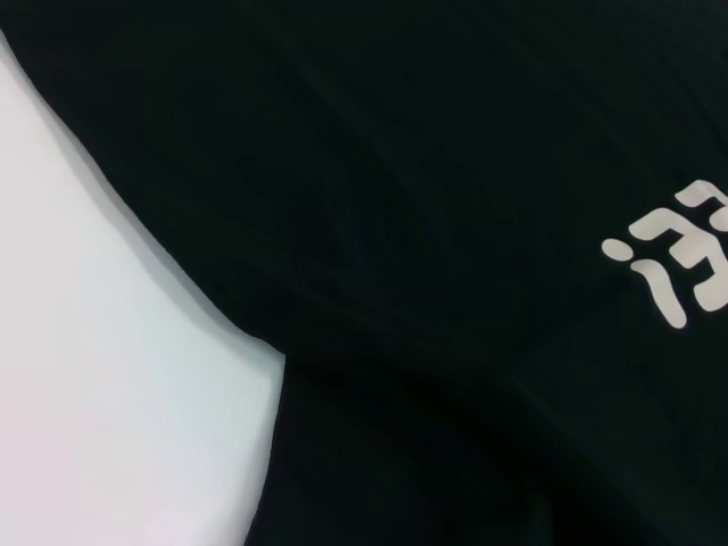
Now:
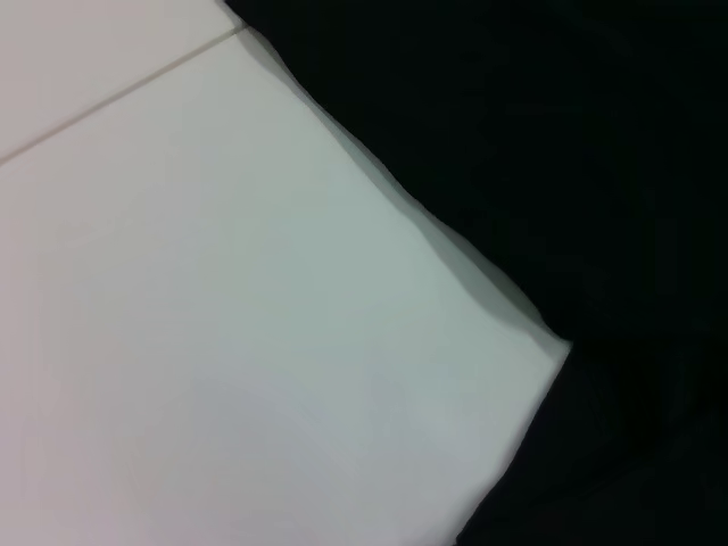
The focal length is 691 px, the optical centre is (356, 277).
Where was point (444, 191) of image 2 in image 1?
[156, 201]
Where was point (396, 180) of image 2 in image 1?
[107, 182]
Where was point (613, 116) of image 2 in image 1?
[335, 170]
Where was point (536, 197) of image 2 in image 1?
[249, 224]
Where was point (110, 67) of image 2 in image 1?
out of view
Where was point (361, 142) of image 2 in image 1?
[78, 139]
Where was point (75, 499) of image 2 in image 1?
out of view
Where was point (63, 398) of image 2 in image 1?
out of view
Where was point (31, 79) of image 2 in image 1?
out of view
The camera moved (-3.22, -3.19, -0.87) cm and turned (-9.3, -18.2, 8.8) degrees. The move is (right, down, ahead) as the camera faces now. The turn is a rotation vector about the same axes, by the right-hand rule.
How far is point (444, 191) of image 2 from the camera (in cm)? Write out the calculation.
Match in image 1: (156, 201)
Lens distortion: small
Without the rotation = (156, 201) rotated by (9.3, 18.2, -8.8) degrees = (360, 104)
Disparity in y = 104 − 191 = -87 px
Pixels from centre = 104 − 277 = -173 px
Depth = (focal length × move down − pixels from centre × move ahead) ÷ disparity = (691 × (-3.19) − (-173) × (-0.87)) ÷ (-87) = (-2204.29 − 150.51) ÷ (-87) = -2354.8 ÷ (-87) = 27.1 cm
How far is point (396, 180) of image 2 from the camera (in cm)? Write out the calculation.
Match in image 1: (107, 182)
Lens distortion: small
Without the rotation = (107, 182) rotated by (9.3, 18.2, -8.8) degrees = (313, 96)
Disparity in y = 96 − 180 = -84 px
Pixels from centre = 96 − 277 = -181 px
Depth = (focal length × move down − pixels from centre × move ahead) ÷ disparity = (691 × (-3.19) − (-181) × (-0.87)) ÷ (-84) = (-2204.29 − 157.47) ÷ (-84) = -2361.76 ÷ (-84) = 28.1 cm
